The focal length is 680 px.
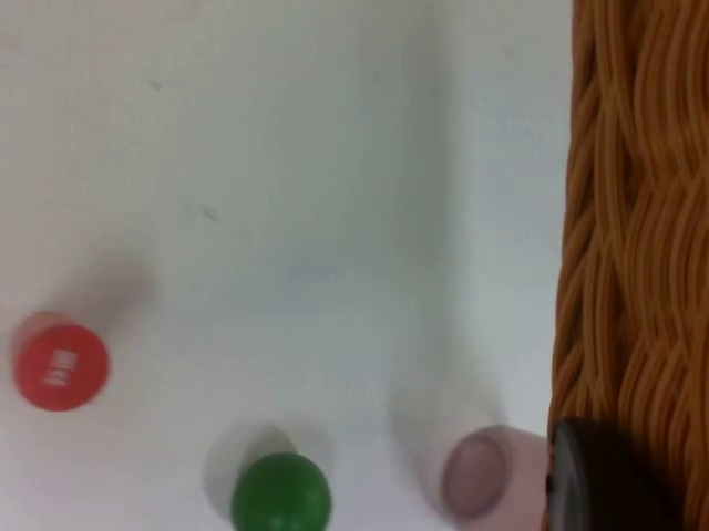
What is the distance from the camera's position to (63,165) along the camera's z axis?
0.904 feet

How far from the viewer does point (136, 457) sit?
11.42 inches

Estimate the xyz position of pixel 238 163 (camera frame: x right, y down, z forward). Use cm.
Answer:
(-5.5, -5.2, 31.1)

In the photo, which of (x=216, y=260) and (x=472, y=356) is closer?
(x=216, y=260)

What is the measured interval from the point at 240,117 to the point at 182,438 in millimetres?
146

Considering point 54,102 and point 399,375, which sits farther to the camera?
point 399,375

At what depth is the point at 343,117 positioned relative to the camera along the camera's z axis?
0.337 metres

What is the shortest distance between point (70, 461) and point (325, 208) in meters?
0.157

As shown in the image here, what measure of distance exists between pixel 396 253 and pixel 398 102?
79mm

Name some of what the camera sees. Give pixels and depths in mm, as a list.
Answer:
- table (277, 165): 320 mm
- red cylinder (60, 362): 221 mm
- green ball (279, 493): 282 mm
- cup (479, 472): 365 mm

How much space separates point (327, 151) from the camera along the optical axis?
1.091 feet

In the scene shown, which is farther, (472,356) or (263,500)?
(472,356)

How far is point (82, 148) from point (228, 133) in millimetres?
63

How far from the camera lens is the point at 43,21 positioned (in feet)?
0.893

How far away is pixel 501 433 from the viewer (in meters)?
0.376

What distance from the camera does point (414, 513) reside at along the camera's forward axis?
1.179ft

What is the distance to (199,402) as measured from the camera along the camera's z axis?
0.994ft

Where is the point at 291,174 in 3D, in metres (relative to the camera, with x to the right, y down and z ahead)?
(-0.032, -0.049, 0.323)
